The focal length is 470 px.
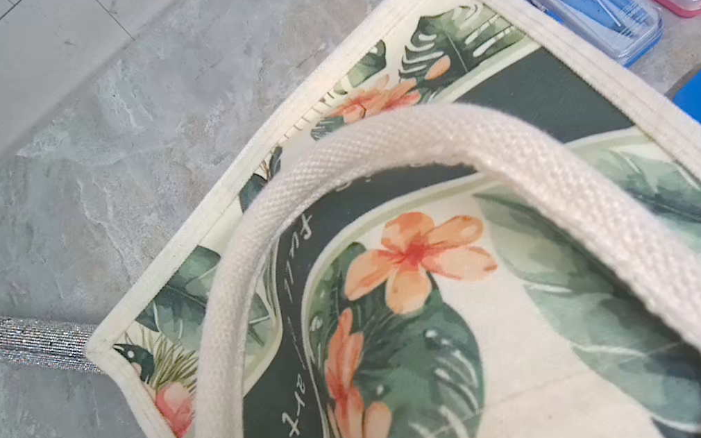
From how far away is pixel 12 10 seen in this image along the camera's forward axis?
524mm

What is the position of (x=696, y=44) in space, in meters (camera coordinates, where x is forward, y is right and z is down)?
(0.340, 0.259, -0.121)

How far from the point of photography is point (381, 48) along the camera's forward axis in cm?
22.2

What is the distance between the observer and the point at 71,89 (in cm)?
56.2

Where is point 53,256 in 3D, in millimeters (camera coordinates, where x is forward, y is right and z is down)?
(483, -275, 38)

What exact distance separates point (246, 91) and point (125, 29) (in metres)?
0.18

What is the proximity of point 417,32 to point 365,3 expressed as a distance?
273 mm

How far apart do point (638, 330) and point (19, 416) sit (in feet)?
1.67

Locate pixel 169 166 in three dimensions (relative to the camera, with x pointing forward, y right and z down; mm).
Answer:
(475, -164, -40)

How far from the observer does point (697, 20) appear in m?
0.35

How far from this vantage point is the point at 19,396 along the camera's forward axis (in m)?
0.43

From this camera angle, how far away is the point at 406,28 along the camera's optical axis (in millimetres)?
219

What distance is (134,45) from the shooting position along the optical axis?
552 millimetres

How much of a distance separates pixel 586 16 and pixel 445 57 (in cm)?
24.2

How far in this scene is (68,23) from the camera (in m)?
0.55

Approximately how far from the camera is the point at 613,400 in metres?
0.07

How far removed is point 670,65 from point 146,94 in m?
0.47
